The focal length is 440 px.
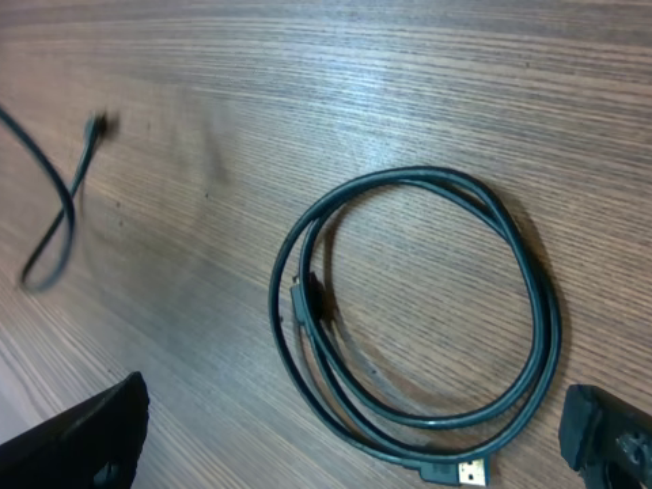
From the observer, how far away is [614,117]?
0.509 ft

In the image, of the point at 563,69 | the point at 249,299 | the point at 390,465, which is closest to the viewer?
the point at 563,69

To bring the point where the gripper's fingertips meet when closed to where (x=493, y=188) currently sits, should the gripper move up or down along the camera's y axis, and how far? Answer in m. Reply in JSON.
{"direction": "up", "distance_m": 0.059}

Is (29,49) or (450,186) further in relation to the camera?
(29,49)

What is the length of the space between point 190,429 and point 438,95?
274 mm

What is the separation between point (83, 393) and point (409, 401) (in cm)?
32.9

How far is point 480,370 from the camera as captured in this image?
19.0 centimetres

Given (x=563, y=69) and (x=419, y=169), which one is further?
(x=419, y=169)

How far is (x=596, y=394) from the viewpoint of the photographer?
0.083m

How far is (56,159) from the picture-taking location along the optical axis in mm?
424

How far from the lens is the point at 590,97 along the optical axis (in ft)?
0.524

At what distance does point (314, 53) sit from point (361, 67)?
0.109ft

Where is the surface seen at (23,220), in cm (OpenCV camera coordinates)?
(-30.7, -2.4, 47.2)

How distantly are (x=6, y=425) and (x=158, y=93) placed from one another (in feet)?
1.447

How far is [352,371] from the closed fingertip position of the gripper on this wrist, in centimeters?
14.1

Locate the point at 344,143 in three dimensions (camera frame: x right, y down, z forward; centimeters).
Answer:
(1.0, -5.3, 22.9)

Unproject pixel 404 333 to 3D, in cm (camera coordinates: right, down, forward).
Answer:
(3.8, 4.3, 21.2)

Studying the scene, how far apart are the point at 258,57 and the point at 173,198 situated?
0.117 metres

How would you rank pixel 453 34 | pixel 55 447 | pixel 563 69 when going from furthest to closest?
pixel 453 34 > pixel 563 69 > pixel 55 447

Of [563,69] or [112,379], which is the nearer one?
[563,69]

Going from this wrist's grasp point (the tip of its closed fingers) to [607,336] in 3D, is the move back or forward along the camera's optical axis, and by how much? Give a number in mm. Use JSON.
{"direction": "forward", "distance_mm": 64}

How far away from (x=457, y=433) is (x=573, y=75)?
161mm

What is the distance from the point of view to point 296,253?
9.88 inches

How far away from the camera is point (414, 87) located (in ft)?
0.669

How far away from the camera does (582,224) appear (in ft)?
0.534

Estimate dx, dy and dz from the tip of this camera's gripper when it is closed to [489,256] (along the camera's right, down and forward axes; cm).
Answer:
(6.4, -3.0, 9.1)

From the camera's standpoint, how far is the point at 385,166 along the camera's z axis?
215mm
